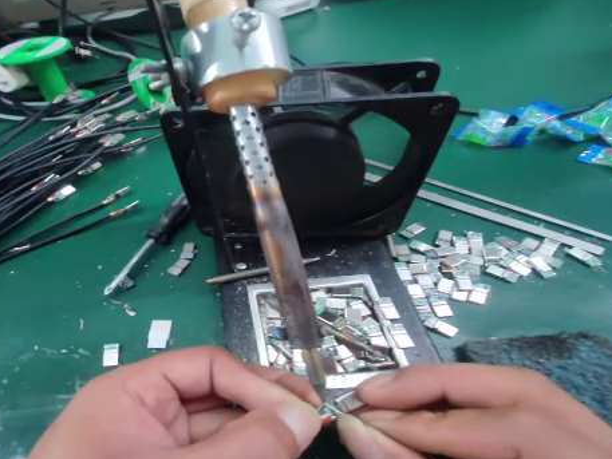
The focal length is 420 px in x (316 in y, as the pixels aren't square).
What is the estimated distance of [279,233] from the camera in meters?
0.14

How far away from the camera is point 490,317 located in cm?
25.2

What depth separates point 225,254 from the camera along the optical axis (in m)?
0.26

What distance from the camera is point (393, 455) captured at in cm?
14.0

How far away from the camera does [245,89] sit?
0.14 meters

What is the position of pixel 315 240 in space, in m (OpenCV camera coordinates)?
(0.002, 0.009, 0.270)

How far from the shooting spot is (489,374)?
15.7 cm

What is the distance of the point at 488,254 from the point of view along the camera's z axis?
0.928ft

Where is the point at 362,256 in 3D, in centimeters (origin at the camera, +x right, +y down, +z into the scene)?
(3.0, 2.2, 26.5)

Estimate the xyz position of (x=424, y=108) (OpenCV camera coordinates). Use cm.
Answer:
(4.4, -6.4, 18.6)

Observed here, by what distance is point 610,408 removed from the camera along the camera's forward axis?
21.3cm

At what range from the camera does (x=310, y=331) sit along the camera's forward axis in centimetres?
14.7
